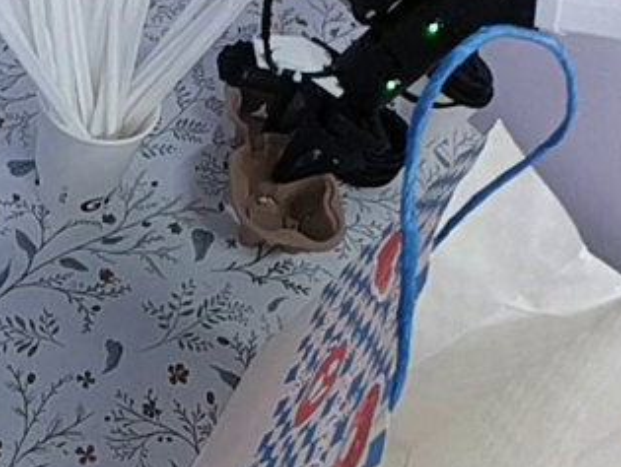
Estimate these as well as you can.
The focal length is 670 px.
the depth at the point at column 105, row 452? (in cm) 41.4cm.
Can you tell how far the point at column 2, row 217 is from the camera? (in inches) Depth: 18.7in.
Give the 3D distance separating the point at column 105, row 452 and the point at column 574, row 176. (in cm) Just about 68.6cm.
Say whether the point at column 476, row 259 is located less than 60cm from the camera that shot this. yes
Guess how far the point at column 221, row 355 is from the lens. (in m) That's 0.498m.
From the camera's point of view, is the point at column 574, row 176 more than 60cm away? yes
